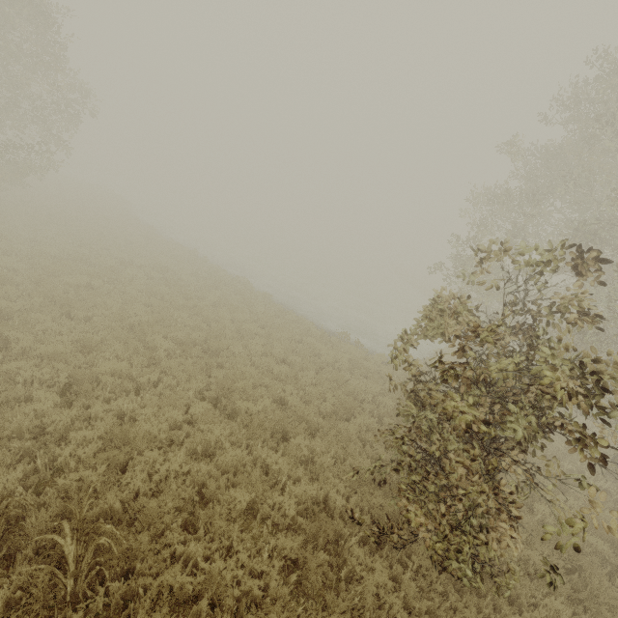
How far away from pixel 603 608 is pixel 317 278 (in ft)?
92.0

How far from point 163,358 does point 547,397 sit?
356 inches

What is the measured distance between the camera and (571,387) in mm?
3043

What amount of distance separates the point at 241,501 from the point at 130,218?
27.4m

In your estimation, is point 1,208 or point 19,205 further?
point 19,205

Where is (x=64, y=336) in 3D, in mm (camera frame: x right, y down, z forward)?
(-6672, 750, 8422)

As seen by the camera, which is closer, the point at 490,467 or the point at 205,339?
the point at 490,467

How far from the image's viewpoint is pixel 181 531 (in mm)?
5195

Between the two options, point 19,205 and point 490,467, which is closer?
point 490,467

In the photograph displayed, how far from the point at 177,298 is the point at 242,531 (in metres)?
9.77

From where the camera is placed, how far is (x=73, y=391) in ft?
24.0

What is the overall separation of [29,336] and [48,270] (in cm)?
573

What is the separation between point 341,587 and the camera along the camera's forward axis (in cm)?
514

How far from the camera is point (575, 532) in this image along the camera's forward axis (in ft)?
9.72

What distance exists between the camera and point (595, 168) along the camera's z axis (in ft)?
38.9

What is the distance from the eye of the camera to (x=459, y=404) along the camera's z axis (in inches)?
153

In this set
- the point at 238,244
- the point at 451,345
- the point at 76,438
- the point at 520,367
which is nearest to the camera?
the point at 520,367

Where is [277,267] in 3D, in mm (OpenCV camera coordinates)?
(-3052, -3991, 30047)

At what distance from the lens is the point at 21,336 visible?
7.76 m

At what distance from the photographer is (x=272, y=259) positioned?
33.9 m

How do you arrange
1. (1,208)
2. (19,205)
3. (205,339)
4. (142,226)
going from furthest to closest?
(142,226)
(19,205)
(1,208)
(205,339)
